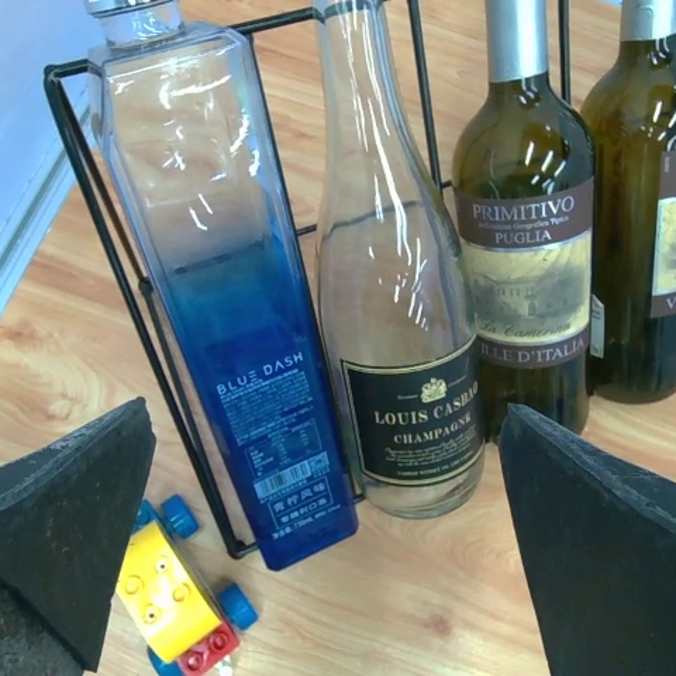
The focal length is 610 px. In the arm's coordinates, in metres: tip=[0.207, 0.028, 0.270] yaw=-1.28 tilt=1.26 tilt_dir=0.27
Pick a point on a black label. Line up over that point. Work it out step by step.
Black label: at (417, 404)
Where the gripper would land: (290, 503)
Offset right in the picture ~ 0.061 m
Offset up in the picture ~ 0.046 m
Picture right, in the arm's axes = (cos(yaw), sin(yaw)) = (cos(-1.28), sin(-1.28)) = (0.287, -0.958)
Picture up, in the arm's axes = (-sin(yaw), cos(yaw)) = (0.958, 0.287)
Move = offset right * picture right + offset up * picture up = 0.061 * (0.287, -0.958) + 0.046 * (0.958, 0.287) = (0.062, -0.045) m
Target = tip + move = (0.207, 0.028) + (0.062, -0.045) = (0.269, -0.017) m
Length of the move = sqrt(0.062**2 + (-0.045)**2) = 0.077 m
Already lined up (within 0.02 m)? 0.077 >= 0.02, so no
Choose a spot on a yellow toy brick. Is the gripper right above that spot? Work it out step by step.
Yellow toy brick: at (164, 597)
Where the gripper would land: (290, 503)
Offset right in the picture ~ -0.060 m
Offset up in the picture ~ -0.047 m
Picture right, in the arm's axes = (cos(yaw), sin(yaw)) = (cos(-1.28), sin(-1.28)) = (0.287, -0.958)
Picture up, in the arm's axes = (-sin(yaw), cos(yaw)) = (0.958, 0.287)
Move = offset right * picture right + offset up * picture up = -0.060 * (0.287, -0.958) + (-0.047) * (0.958, 0.287) = (-0.062, 0.044) m
Target = tip + move = (0.207, 0.028) + (-0.062, 0.044) = (0.145, 0.072) m
Length of the move = sqrt((-0.062)**2 + 0.044**2) = 0.076 m
Lined up (within 0.02 m)? 0.076 >= 0.02, so no
